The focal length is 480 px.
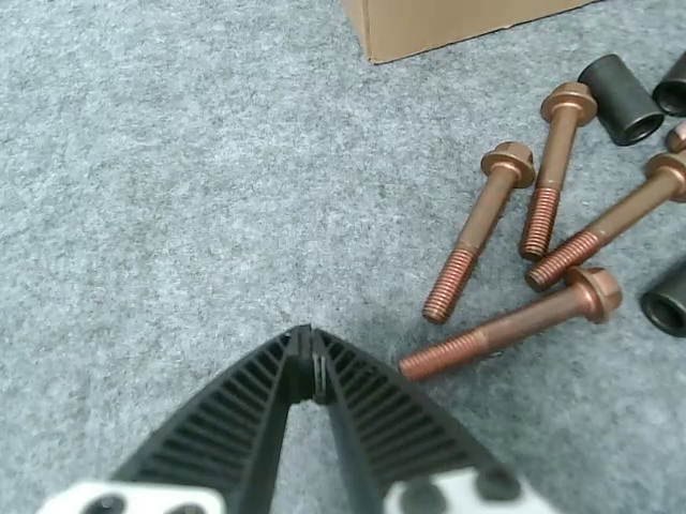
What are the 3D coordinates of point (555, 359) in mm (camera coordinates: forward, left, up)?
(162, -72, -34)

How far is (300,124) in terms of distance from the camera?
0.714ft

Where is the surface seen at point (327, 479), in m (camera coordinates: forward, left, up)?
(0.153, 0.004, -0.070)

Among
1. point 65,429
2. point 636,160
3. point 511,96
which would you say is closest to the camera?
point 65,429

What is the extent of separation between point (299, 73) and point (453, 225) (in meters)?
0.108

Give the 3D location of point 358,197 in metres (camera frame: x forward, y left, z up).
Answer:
(0.197, -0.007, 0.024)

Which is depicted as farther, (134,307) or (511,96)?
(511,96)

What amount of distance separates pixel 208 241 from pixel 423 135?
101 mm

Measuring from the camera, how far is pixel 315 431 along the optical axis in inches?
6.29

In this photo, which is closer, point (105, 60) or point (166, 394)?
point (166, 394)

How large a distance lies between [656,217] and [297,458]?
15.6 cm

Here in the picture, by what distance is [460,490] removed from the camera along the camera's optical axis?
7.2cm

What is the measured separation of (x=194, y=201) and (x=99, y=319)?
5.9 centimetres

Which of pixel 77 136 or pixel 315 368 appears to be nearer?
pixel 315 368

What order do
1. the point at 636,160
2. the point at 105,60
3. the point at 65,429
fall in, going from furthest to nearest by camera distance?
the point at 105,60
the point at 636,160
the point at 65,429

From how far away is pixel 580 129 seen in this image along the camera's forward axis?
20.1 cm

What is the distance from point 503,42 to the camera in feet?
0.744

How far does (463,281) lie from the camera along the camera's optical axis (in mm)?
171

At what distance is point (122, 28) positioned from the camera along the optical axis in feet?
0.851

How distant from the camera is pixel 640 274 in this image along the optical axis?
17.2 cm

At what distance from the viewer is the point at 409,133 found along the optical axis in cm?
20.9

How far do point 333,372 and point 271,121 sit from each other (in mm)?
146

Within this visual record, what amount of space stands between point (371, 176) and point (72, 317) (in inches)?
5.11
